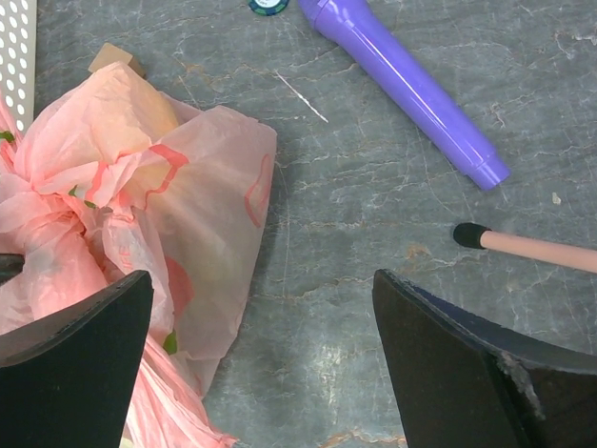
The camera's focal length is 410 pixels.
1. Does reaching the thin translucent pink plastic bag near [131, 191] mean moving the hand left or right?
left
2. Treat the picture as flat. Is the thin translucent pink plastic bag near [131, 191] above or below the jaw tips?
above
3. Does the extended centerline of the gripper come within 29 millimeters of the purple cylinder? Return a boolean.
false
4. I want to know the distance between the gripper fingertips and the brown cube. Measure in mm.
299
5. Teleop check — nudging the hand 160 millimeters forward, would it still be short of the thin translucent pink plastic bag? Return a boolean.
false
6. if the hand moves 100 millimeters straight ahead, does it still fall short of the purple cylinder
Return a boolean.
true
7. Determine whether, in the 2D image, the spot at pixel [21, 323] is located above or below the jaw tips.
below
